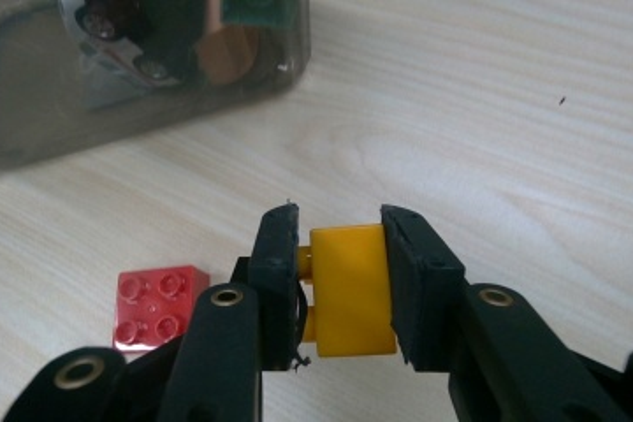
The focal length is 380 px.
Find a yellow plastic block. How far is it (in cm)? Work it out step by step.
Location: (347, 248)
Edge pixels: (348, 228), (356, 354)
Span in the image = sqrt((356 - 348)**2 + (354 - 228)**2) = 126 px
Actual span ~ 3.0 cm
Depth = focal length * actual span / span in the image = 380 * 3.0 / 126 = 9.0 cm
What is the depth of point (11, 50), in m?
0.232
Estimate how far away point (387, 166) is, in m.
0.177
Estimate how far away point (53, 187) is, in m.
0.195
